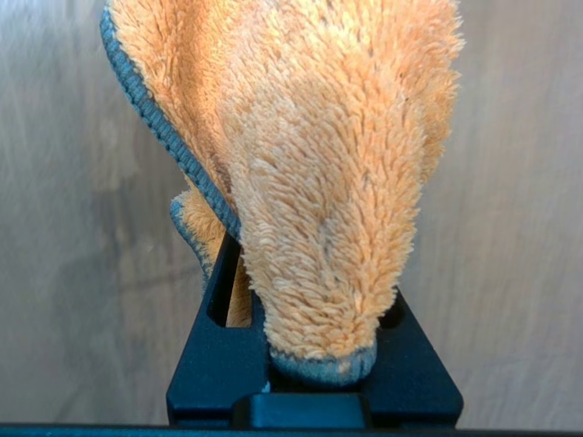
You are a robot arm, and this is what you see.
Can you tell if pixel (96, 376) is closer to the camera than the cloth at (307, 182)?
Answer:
nope
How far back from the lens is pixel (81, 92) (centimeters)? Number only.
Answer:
24
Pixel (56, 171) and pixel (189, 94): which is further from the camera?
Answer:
pixel (56, 171)
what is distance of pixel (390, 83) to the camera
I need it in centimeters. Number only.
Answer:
6
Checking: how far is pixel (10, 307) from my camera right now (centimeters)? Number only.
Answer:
26
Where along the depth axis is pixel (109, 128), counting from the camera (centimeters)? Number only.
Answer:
25
